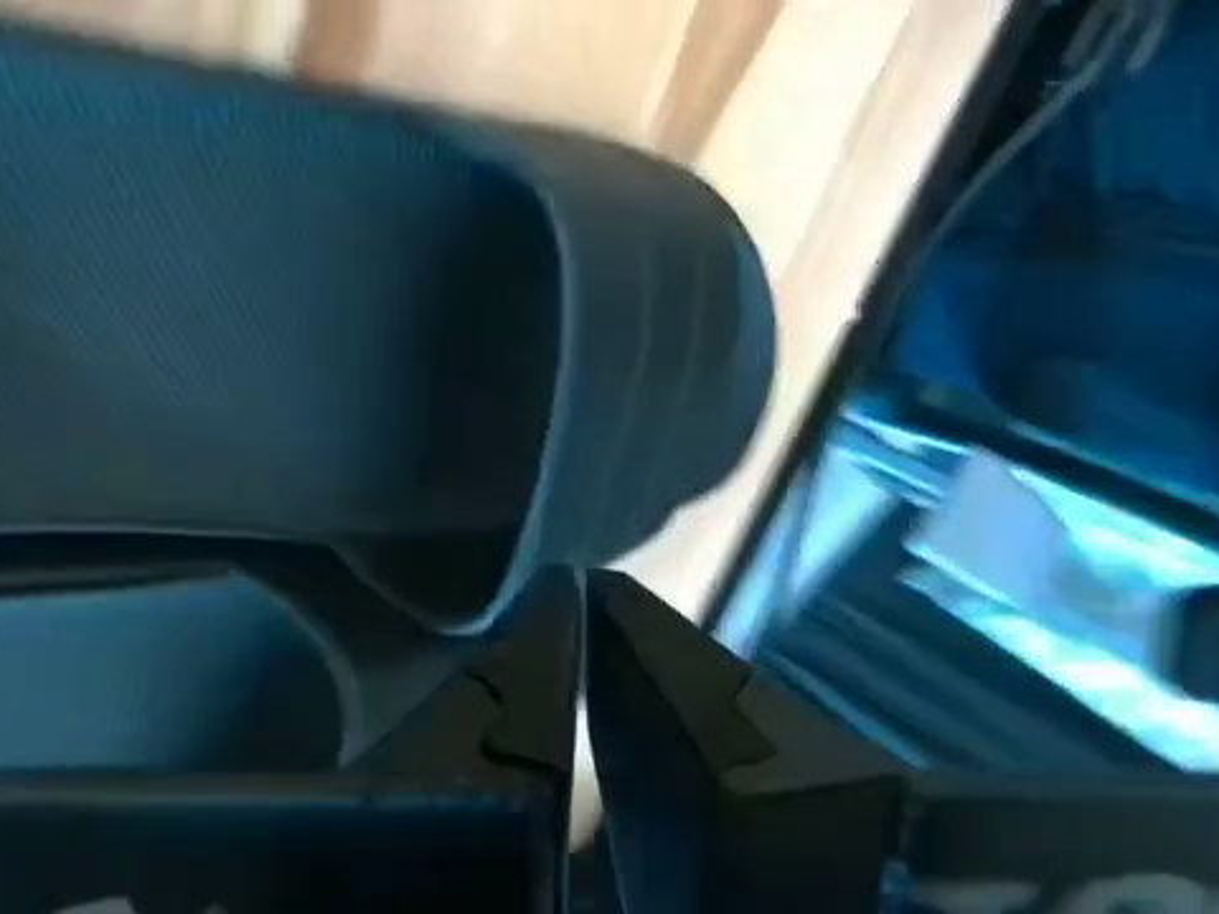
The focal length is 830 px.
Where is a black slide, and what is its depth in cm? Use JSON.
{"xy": [125, 293], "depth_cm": 13.4}
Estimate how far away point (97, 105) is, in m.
0.120
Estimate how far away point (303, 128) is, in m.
0.138
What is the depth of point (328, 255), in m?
0.152
